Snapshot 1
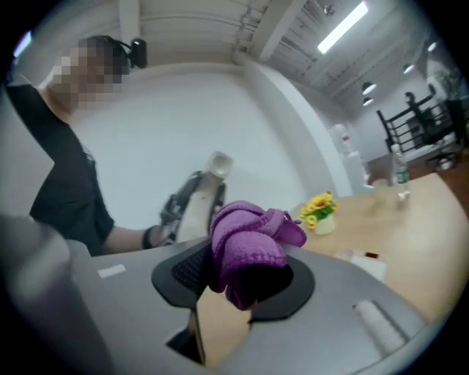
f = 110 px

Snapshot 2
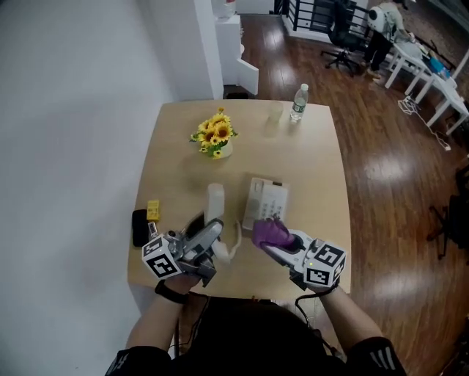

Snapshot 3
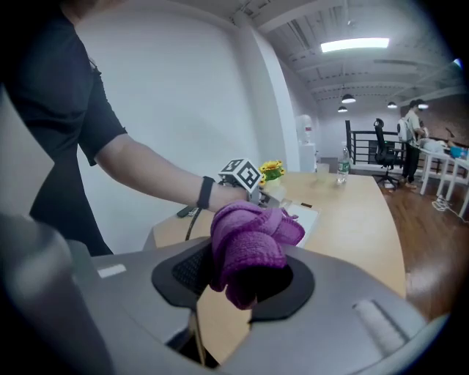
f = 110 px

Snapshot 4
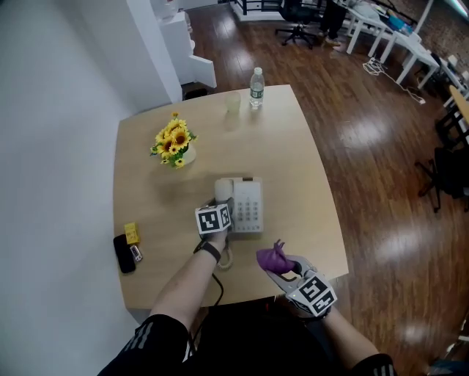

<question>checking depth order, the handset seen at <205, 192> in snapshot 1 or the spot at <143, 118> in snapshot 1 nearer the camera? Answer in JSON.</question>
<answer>{"estimate": "handset seen at <205, 192> in snapshot 1"}</answer>
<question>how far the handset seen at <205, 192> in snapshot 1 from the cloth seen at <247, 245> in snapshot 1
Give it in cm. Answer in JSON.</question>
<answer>{"estimate_cm": 17.0}</answer>
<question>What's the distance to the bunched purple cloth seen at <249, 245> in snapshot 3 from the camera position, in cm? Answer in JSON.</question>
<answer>{"estimate_cm": 6.4}</answer>
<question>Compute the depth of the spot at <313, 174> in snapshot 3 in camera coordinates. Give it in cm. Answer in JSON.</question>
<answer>{"estimate_cm": 70.4}</answer>
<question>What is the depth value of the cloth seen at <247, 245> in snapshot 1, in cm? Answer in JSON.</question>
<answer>{"estimate_cm": 6.3}</answer>
